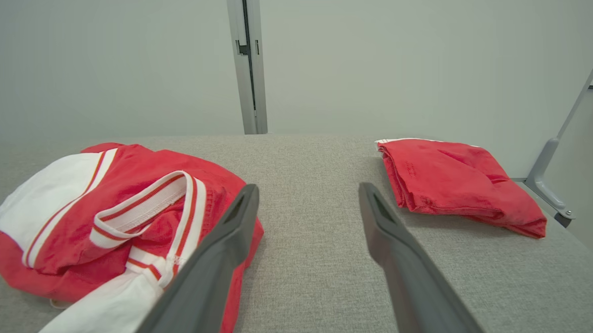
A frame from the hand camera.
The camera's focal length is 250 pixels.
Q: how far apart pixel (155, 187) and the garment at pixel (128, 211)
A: The distance is about 2.6 centimetres.
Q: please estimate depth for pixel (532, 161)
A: Its depth is about 85.6 centimetres.
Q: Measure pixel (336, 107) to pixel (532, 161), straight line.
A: Straight line: 75.2 centimetres.
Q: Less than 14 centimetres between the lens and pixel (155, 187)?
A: No
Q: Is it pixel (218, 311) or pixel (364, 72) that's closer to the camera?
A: Pixel (218, 311) is in front.
